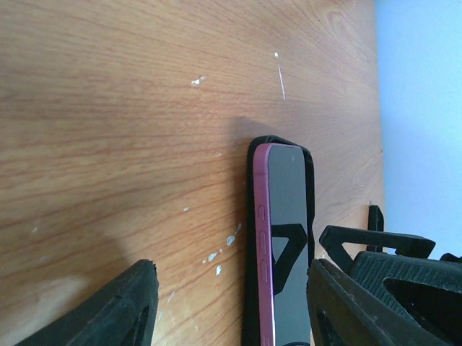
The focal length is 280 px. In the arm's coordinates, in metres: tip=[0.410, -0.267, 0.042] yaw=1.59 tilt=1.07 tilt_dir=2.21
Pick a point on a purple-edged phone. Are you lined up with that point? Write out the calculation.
Purple-edged phone: pixel (279, 179)
Spot straight below the gripper: (170, 265)
Gap right in the picture ≈ 0.056 m
Gap up in the picture ≈ 0.037 m
Picture right, in the arm's axes = (cos(yaw), sin(yaw)) = (cos(1.59), sin(1.59)) = (-0.019, 1.000)
Picture up, in the arm's axes = (-sin(yaw), cos(yaw)) = (-1.000, -0.019)
Move = gap right × picture right + gap up × picture up = 0.056 × (-0.019, 1.000) + 0.037 × (-1.000, -0.019) = (-0.038, 0.055) m
Target = tip + move = (0.410, -0.267) + (-0.038, 0.055) = (0.372, -0.212) m
Distance to move = √((-0.038)² + 0.055²) = 0.067 m
Lined up (within 0.02 m)? 0.067 ≥ 0.02, so no
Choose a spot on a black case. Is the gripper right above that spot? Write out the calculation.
Black case: pixel (250, 320)
Spot straight below the gripper: (170, 265)
Gap right in the picture ≈ 0.054 m
Gap up in the picture ≈ -0.038 m
Picture right, in the arm's axes = (cos(yaw), sin(yaw)) = (cos(1.59), sin(1.59)) = (-0.019, 1.000)
Picture up, in the arm's axes = (-sin(yaw), cos(yaw)) = (-1.000, -0.019)
Move = gap right × picture right + gap up × picture up = 0.054 × (-0.019, 1.000) + (-0.038) × (-1.000, -0.019) = (0.037, 0.055) m
Target = tip + move = (0.410, -0.267) + (0.037, 0.055) = (0.447, -0.212) m
Distance to move = √(0.037² + 0.055²) = 0.066 m
Lined up (within 0.02 m)? 0.066 ≥ 0.02, so no
